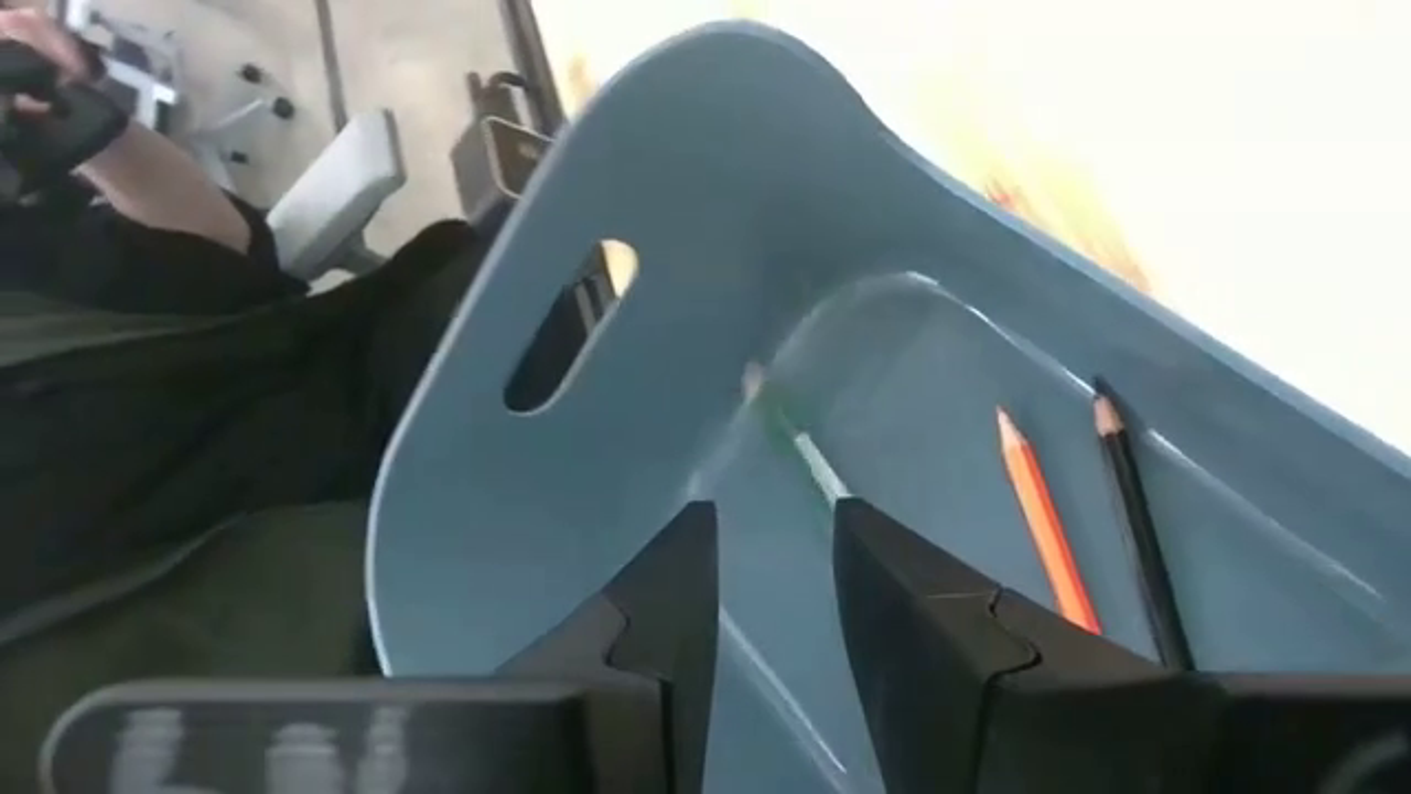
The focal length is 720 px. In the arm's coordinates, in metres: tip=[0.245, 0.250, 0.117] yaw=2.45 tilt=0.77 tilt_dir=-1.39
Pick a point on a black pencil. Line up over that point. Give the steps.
Black pencil: pixel (1132, 526)
Spot straight below the gripper: (1003, 497)
Error right in the picture ≈ 0.034 m
Error up in the picture ≈ -0.006 m
Picture right, in the arm's axes = (cos(yaw), sin(yaw)) = (cos(2.45), sin(2.45)) = (-0.770, 0.638)
Picture up, in the arm's axes = (-sin(yaw), cos(yaw)) = (-0.638, -0.770)
Move = error right * picture right + error up * picture up = 0.034 * (-0.770, 0.638) + (-0.006) * (-0.638, -0.770) = (-0.022, 0.026) m
Goal = tip + move = (0.245, 0.250) + (-0.022, 0.026) = (0.223, 0.276) m
Length of the move = sqrt((-0.022)^2 + 0.026^2) = 0.034 m
Lined up before the move (within 0.02 m)? 0.034 >= 0.02, so no
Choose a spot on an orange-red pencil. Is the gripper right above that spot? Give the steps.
Orange-red pencil: pixel (1043, 537)
Spot straight below the gripper: (1003, 497)
Error right in the picture ≈ 0.013 m
Error up in the picture ≈ -0.010 m
Picture right, in the arm's axes = (cos(yaw), sin(yaw)) = (cos(2.45), sin(2.45)) = (-0.770, 0.638)
Picture up, in the arm's axes = (-sin(yaw), cos(yaw)) = (-0.638, -0.770)
Move = error right * picture right + error up * picture up = 0.013 * (-0.770, 0.638) + (-0.010) * (-0.638, -0.770) = (-0.004, 0.016) m
Goal = tip + move = (0.245, 0.250) + (-0.004, 0.016) = (0.241, 0.266) m
Length of the move = sqrt((-0.004)^2 + 0.016^2) = 0.016 m
Lined up (within 0.02 m)? 0.016 < 0.02, so yes
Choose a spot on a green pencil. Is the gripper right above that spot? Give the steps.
Green pencil: pixel (799, 451)
Spot straight below the gripper: (1003, 497)
Error right in the picture ≈ -0.070 m
Error up in the picture ≈ 0.015 m
Picture right, in the arm's axes = (cos(yaw), sin(yaw)) = (cos(2.45), sin(2.45)) = (-0.770, 0.638)
Picture up, in the arm's axes = (-sin(yaw), cos(yaw)) = (-0.638, -0.770)
Move = error right * picture right + error up * picture up = -0.070 * (-0.770, 0.638) + 0.015 * (-0.638, -0.770) = (0.044, -0.056) m
Goal = tip + move = (0.245, 0.250) + (0.044, -0.056) = (0.289, 0.194) m
Length of the move = sqrt(0.044^2 + (-0.056)^2) = 0.071 m
Lined up (within 0.02 m)? 0.071 >= 0.02, so no
